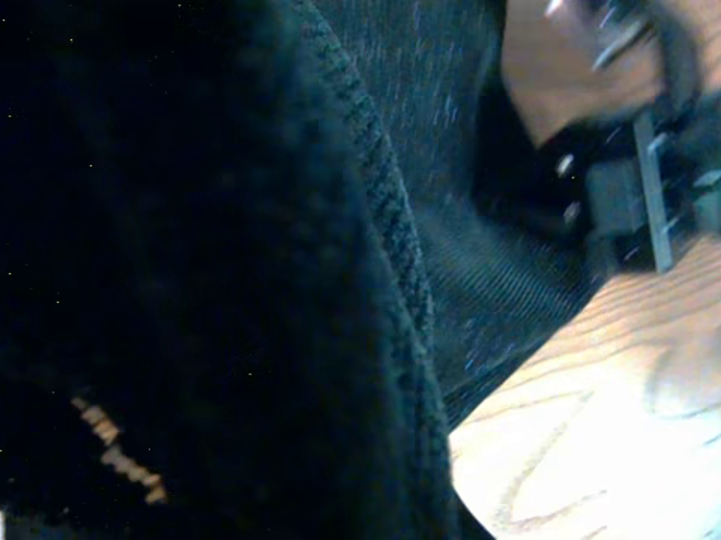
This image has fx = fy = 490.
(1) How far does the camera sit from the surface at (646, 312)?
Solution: 35.7 cm
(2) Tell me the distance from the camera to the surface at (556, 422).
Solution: 30.2 cm
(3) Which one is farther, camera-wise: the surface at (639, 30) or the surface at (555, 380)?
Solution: the surface at (555, 380)
